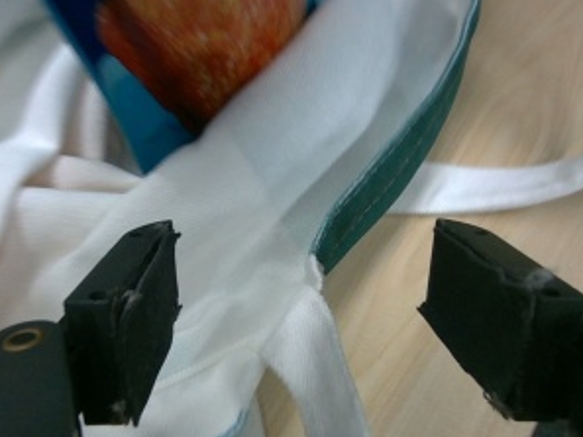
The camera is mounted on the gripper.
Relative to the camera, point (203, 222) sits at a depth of 0.126 m.
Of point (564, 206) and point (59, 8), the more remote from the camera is point (564, 206).
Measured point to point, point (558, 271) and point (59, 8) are 0.199 m apart.
